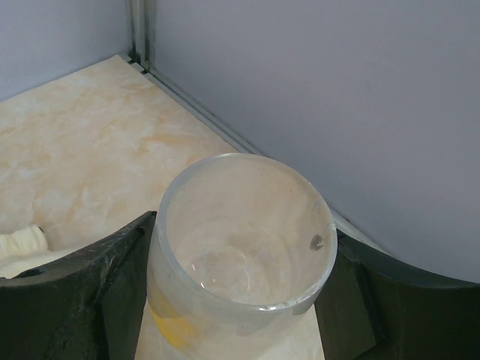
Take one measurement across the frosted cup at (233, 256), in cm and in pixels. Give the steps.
Physical size ≈ 6.8 cm
Endpoints: (149, 256), (334, 256)
Size in the image = 334 - 149 = 185 px
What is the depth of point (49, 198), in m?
0.29
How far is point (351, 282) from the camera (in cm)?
9.7
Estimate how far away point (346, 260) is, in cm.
10.1
